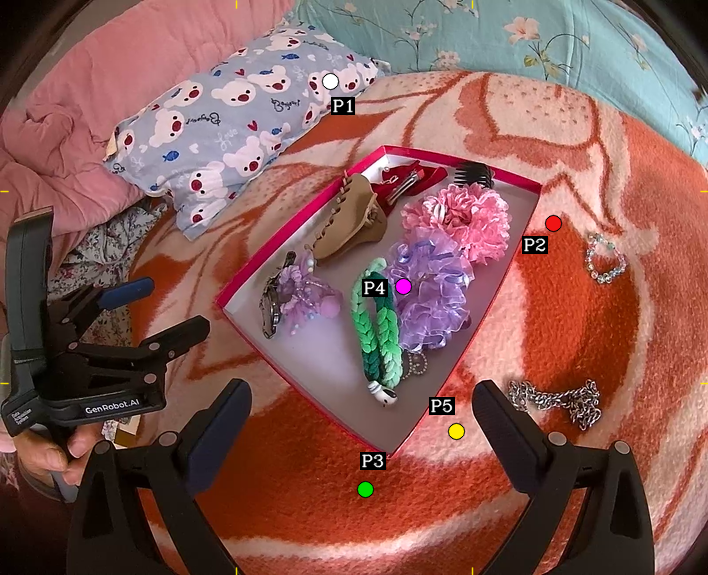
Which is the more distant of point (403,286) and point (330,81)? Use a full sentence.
Comparing point (330,81) and point (403,286), the more distant object is point (330,81).
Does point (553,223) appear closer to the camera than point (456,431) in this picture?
nope
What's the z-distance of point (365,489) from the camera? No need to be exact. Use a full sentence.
From where the picture was taken, point (365,489) is about 15 cm away.
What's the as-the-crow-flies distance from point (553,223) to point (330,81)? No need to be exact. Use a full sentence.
Going straight from point (553,223) to point (330,81) covers 48 cm.
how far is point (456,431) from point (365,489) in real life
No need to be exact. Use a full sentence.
The actual distance between point (365,489) and point (456,431) is close to 7 cm.
